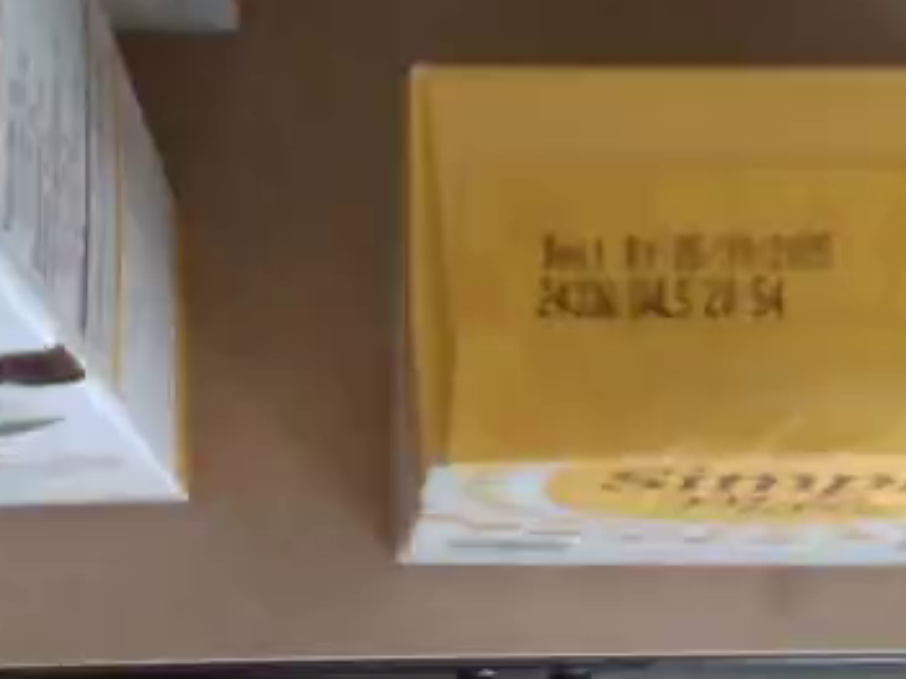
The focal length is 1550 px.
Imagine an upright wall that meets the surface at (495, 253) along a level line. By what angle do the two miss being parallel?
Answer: Around 88 degrees
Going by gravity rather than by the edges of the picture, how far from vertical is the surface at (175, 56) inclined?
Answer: Around 90 degrees
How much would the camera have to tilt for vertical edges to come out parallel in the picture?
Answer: Around 77 degrees
